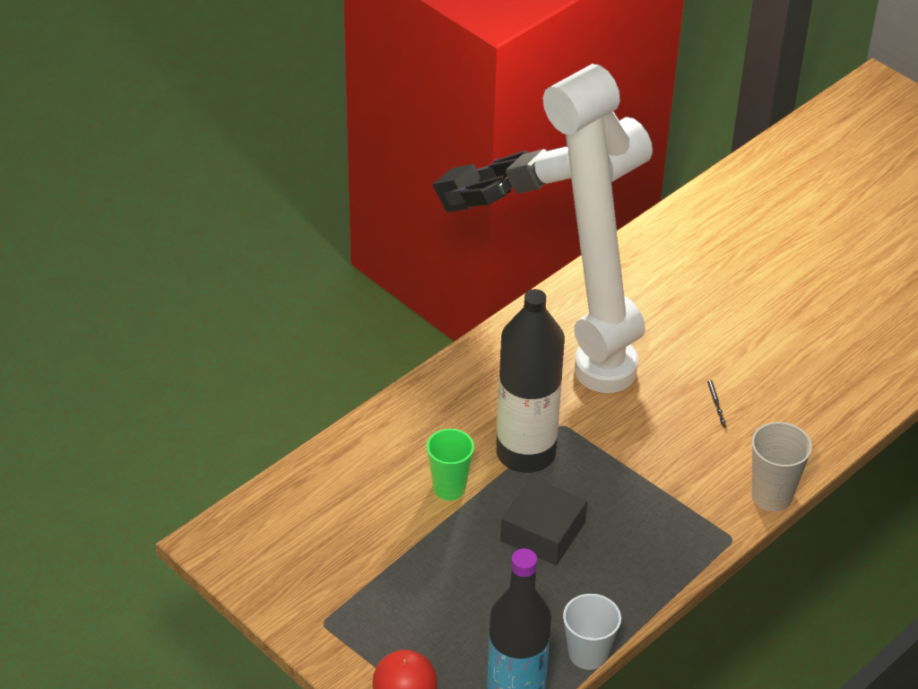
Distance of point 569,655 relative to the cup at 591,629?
Approx. 0.05 metres.
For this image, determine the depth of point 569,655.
Approx. 2.74 metres.
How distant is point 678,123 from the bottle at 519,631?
Approx. 2.40 metres.
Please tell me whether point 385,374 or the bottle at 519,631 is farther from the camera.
Point 385,374.
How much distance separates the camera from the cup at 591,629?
Approx. 2.76 metres.
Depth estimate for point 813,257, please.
Approx. 3.31 metres.
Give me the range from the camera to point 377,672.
Approx. 2.65 metres.
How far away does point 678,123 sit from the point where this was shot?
Approx. 4.73 metres.
